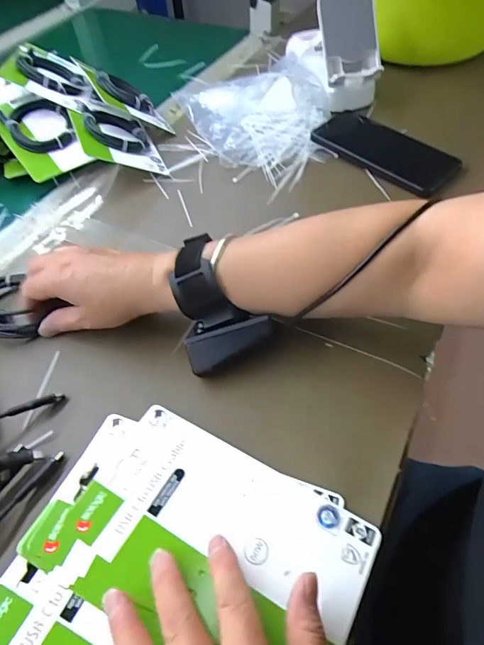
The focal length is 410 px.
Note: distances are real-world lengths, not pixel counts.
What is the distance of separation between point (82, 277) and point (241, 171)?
257mm

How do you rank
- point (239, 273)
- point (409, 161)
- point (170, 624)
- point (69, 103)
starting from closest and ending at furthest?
point (170, 624), point (239, 273), point (409, 161), point (69, 103)

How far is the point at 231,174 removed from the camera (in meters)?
0.490

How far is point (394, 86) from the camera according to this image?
0.656 metres

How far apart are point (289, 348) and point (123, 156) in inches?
12.00

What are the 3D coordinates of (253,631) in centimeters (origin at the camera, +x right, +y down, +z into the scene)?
(0.5, 14.9, 19.9)

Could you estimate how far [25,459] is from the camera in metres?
0.289

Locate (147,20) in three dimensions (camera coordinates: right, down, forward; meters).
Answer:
(-0.200, -0.638, 0.875)

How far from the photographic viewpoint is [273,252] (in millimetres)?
300

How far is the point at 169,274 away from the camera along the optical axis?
309mm

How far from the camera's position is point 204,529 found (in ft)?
0.859

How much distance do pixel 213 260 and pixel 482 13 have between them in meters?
0.602

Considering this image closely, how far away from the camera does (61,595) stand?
0.799 feet

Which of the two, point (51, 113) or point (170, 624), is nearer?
point (170, 624)

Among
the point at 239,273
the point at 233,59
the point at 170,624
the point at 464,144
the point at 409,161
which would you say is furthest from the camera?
the point at 464,144

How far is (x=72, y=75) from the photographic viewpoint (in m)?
0.559

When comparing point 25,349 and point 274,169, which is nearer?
point 25,349

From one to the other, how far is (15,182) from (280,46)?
51.0 centimetres

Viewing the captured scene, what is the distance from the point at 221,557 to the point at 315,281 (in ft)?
0.614

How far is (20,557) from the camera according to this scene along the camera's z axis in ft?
0.842

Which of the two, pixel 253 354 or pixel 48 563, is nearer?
pixel 48 563

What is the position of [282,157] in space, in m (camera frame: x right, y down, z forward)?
(0.050, -0.200, 0.502)

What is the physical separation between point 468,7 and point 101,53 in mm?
748
